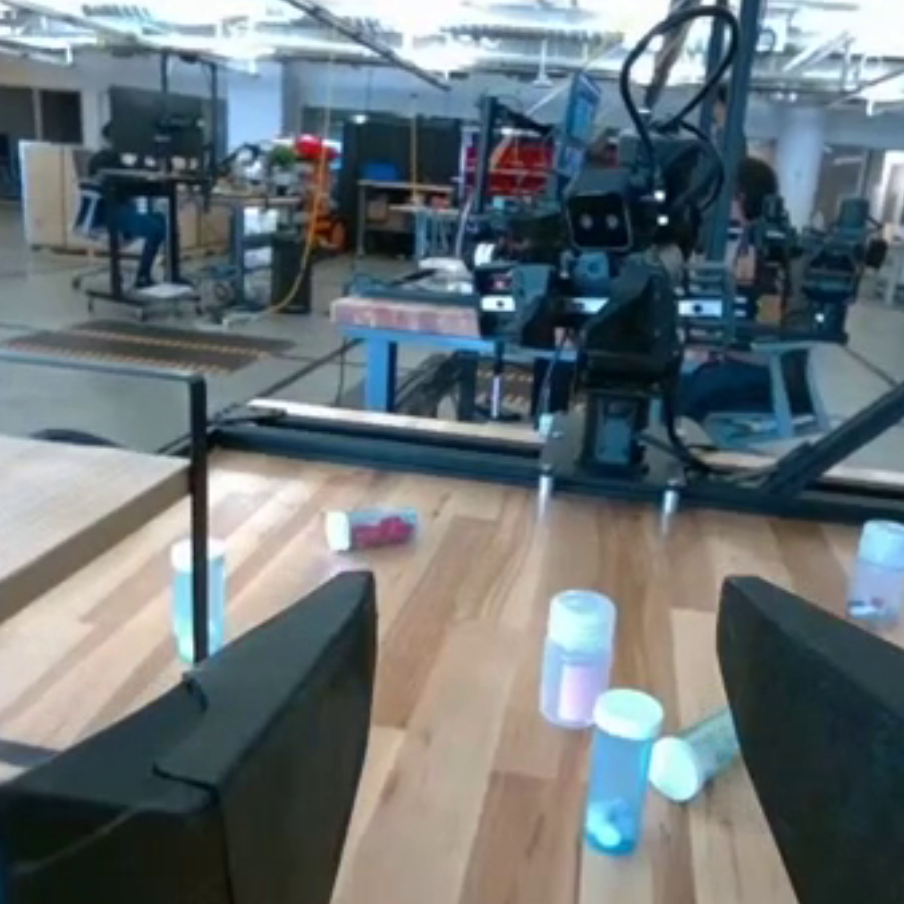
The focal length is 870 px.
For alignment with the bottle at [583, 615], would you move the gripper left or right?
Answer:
Right
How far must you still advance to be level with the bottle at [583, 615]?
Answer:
Around 27.2cm
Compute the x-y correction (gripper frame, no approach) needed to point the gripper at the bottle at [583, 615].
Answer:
Right 3.6cm, down 15.5cm
